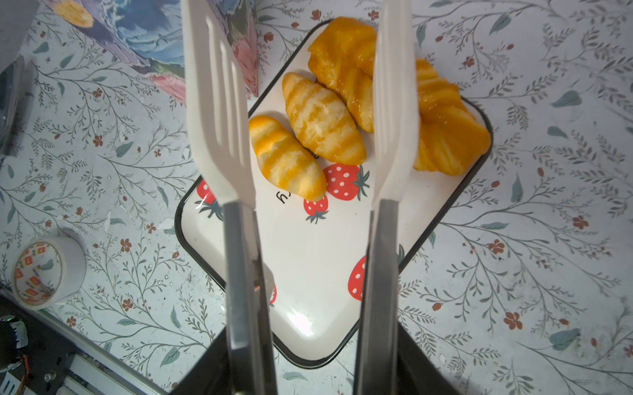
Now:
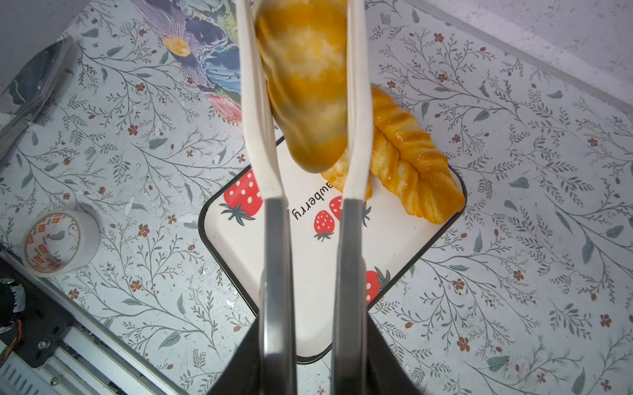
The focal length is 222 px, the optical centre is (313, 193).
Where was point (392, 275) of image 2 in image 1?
[406, 248]
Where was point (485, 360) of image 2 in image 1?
[547, 338]
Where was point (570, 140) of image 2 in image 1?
out of view
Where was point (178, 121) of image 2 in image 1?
[140, 120]
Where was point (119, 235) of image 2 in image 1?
[103, 254]
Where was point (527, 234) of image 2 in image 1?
[586, 166]
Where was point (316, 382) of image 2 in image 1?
[333, 386]
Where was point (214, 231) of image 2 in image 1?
[194, 233]
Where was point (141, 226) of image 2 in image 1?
[123, 241]
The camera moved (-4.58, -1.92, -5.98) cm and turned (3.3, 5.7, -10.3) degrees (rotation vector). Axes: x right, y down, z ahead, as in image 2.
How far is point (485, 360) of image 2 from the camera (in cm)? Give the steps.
In image 1: (547, 338)
Lens distortion: small, but non-square pixels can throw off triangulation
Estimated depth ≈ 31.3 cm
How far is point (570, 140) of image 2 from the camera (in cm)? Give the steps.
In image 1: out of view, so can't triangulate
Estimated depth ≈ 36.6 cm
